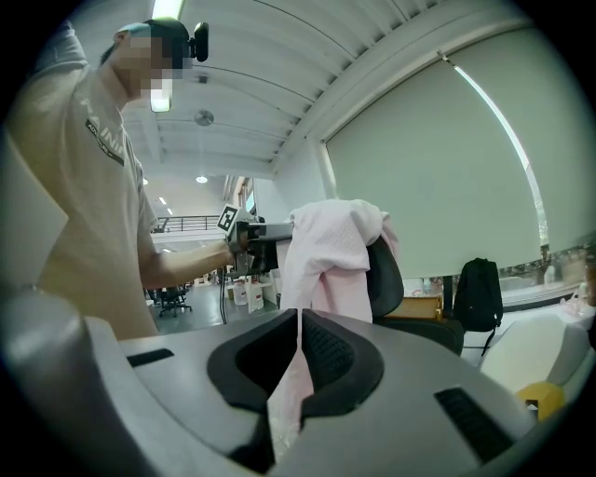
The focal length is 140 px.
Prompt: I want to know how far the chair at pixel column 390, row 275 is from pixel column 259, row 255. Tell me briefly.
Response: Straight-line distance, the chair at pixel column 390, row 275 to pixel column 259, row 255: 24.2 cm.

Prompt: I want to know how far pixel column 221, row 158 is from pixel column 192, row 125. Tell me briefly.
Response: Straight-line distance, pixel column 221, row 158 to pixel column 192, row 125: 71.0 cm.

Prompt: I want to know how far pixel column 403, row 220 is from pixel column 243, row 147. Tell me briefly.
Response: Straight-line distance, pixel column 403, row 220 to pixel column 243, row 147: 232.1 cm.

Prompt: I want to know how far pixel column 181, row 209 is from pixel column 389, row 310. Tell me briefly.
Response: Straight-line distance, pixel column 181, row 209 to pixel column 389, row 310: 668.3 cm.

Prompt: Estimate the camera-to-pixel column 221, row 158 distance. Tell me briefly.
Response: Relative to the camera, pixel column 221, row 158 sits at a depth of 191.2 cm.

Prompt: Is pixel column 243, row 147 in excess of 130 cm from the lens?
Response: Yep.

